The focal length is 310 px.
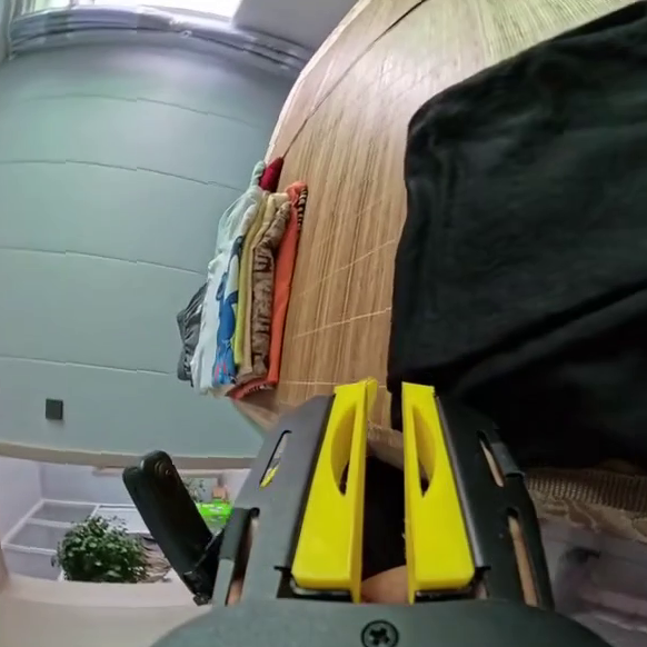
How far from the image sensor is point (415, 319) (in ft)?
0.740

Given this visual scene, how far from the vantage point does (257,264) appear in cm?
63.0

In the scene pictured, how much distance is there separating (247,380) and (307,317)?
0.222 metres

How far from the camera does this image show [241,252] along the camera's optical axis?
24.30 inches

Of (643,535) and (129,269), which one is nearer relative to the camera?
(643,535)

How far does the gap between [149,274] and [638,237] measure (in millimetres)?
2187

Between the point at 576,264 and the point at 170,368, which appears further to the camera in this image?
the point at 170,368

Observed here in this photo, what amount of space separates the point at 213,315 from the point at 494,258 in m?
0.636

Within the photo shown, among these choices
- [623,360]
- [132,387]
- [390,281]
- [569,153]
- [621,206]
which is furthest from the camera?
[132,387]

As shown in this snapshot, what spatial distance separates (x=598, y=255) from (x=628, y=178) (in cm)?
5.1

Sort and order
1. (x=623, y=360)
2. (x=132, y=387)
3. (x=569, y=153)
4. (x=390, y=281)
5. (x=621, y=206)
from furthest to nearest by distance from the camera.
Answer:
(x=132, y=387)
(x=390, y=281)
(x=569, y=153)
(x=621, y=206)
(x=623, y=360)

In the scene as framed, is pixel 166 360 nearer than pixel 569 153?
No

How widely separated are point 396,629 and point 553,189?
0.210 meters

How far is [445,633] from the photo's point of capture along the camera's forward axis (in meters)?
0.030

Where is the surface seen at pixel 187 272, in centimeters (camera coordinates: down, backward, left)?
(-35.2, -197.7, 87.9)

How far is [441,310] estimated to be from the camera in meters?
0.200

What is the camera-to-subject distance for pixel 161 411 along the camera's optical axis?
1811mm

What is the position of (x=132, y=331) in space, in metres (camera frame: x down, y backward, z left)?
(-0.009, -1.792, 1.182)

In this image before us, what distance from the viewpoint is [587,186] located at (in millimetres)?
124

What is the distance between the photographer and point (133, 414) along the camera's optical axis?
1726 millimetres

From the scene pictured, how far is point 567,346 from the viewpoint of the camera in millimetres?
104

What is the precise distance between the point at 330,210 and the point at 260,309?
0.737 ft

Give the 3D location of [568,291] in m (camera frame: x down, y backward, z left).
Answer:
(-0.021, -0.116, -0.111)
